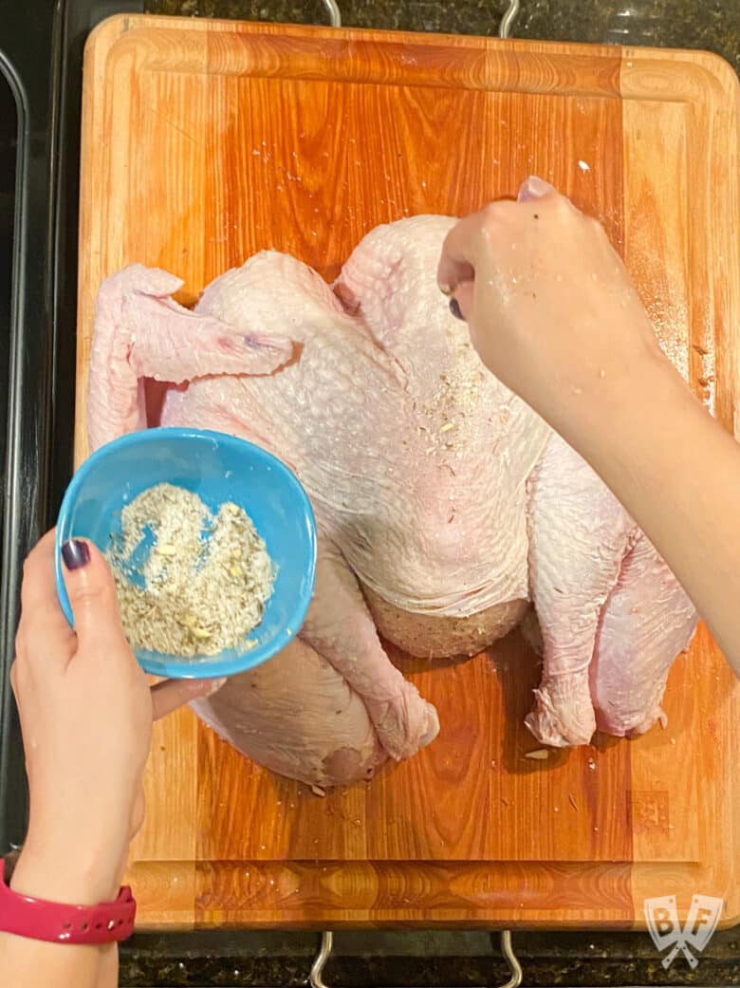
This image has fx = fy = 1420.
The blue ceramic bowl at pixel <213, 486> and the raw whole turkey at pixel <395, 503>: distance? Use cm. Return JSON. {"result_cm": 10.1}
Is the width of the blue ceramic bowl at pixel <213, 486> above 28 centimetres? Return JSON. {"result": false}
In the real world, how long is the raw whole turkey at pixel <395, 503>? Use cm. Return JSON. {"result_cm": 37.4}
